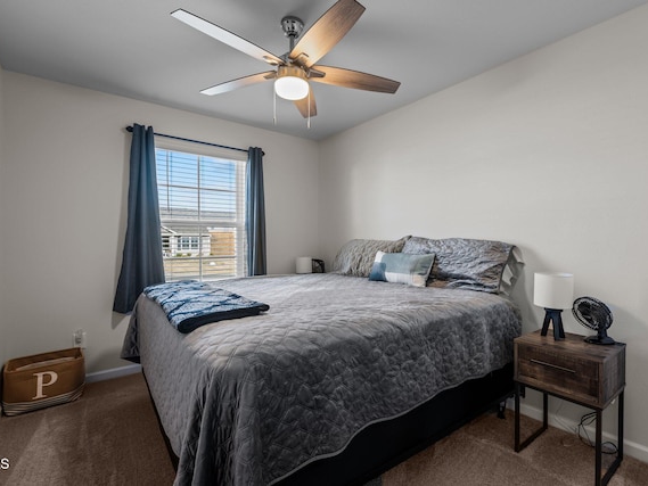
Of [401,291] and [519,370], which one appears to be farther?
[401,291]

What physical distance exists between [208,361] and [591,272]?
2.19 m

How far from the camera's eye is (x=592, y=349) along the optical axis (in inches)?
62.6

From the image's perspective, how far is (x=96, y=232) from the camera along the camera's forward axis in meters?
2.97

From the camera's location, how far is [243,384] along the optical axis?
1035 mm

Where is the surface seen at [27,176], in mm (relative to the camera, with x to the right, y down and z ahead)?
(-2341, -523, 2691)

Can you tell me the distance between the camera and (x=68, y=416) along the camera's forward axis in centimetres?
230

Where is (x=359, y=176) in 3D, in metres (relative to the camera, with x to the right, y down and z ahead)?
(0.41, -0.76, 3.75)

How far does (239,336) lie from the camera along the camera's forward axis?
1249mm

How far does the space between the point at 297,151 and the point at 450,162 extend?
206 centimetres

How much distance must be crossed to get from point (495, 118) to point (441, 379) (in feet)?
6.44

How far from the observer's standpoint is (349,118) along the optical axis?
3551 millimetres

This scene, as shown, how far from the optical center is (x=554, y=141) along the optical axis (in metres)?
2.13

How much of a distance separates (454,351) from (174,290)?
5.83 feet

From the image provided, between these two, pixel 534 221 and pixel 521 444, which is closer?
pixel 521 444

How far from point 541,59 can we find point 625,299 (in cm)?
163

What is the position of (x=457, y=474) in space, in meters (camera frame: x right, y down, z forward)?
(0.67, 1.16, 1.62)

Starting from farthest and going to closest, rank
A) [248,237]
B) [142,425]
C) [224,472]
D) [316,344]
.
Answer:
[248,237]
[142,425]
[316,344]
[224,472]

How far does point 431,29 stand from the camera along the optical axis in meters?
1.99

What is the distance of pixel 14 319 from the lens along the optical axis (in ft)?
8.71

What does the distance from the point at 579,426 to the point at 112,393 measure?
130 inches

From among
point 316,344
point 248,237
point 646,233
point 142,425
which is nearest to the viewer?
point 316,344

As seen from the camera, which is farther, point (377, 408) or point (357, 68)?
point (357, 68)
